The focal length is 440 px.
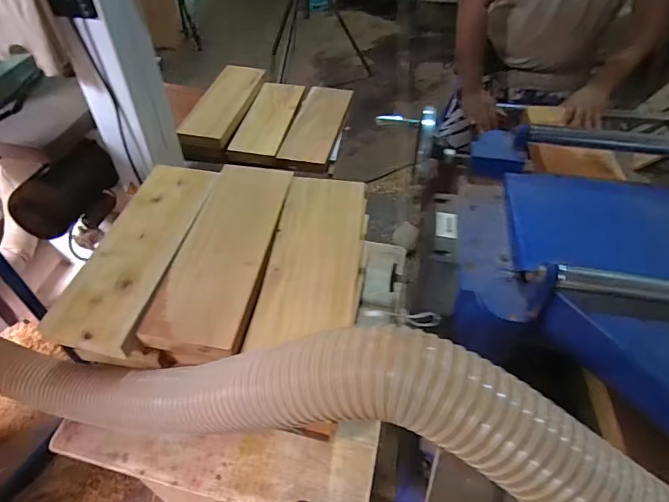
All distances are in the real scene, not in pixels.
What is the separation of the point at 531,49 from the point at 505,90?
186mm

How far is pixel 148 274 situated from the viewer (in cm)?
88.2

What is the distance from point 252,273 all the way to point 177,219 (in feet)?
0.830

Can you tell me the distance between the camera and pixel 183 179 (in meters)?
1.080

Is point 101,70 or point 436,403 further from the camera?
point 101,70

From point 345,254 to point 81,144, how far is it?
0.913m

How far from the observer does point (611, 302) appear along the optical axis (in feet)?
2.222

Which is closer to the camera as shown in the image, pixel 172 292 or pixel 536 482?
pixel 536 482

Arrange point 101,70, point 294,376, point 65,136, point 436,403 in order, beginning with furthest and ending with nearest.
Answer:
point 65,136
point 101,70
point 294,376
point 436,403

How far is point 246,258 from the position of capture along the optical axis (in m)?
0.911

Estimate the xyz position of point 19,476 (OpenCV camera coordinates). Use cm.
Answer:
(-96.9, 69.2, 128.5)

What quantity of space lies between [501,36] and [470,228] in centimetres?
100.1

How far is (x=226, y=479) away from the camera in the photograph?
2.898ft

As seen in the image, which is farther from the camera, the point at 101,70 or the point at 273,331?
the point at 101,70

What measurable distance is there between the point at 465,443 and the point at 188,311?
549mm

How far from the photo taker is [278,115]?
182.9 centimetres

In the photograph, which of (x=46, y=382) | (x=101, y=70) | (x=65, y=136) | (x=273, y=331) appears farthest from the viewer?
(x=65, y=136)

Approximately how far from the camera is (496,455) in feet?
1.569

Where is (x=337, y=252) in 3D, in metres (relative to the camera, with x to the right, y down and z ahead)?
(0.003, 0.004, 0.913)

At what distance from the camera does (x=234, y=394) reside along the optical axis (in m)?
0.673

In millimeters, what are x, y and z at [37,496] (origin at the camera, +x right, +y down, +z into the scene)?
(-913, 754, 1290)

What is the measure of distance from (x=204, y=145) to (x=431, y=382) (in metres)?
1.395

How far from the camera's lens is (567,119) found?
125.7cm
